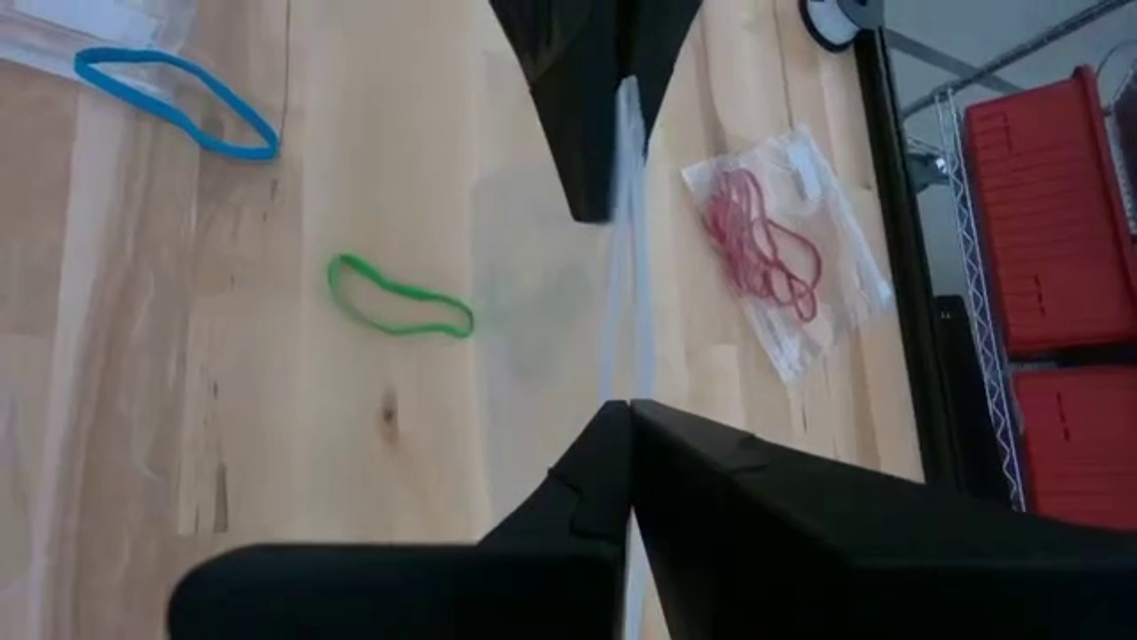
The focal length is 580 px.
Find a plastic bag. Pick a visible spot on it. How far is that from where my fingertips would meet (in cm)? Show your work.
Where the fingertips would meet: pixel (626, 422), depth ≈ 10.9 cm
Plastic bag: pixel (807, 283), depth ≈ 42.9 cm
Ahead = object depth - fingertip depth = 42.9 - 10.9 = 32.0 cm
Right of the fingertips ≈ 16.6 cm
Down from the fingertips ≈ -4.9 cm
Straight-line distance = √(ahead² + right² + down²) = √(32.0² + 16.6² + (-4.9)²) = 36.4 cm
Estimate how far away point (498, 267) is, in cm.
31.6
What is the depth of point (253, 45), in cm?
27.8
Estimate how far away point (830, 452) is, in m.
0.410
